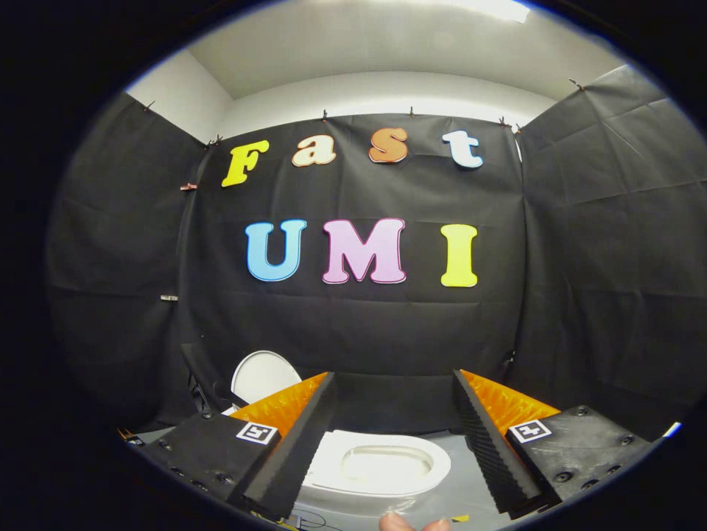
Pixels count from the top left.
<question>Tell me the distance from the camera to the toilet lid at [261, 376]. [cm] Round it.</question>
<answer>53</answer>
<question>please estimate depth for the surface at [341, 234]
[cm] Round it.</question>
<answer>108</answer>
<question>Give me the range from the camera to the surface at [432, 346]. [cm] Round it.</question>
<answer>95</answer>
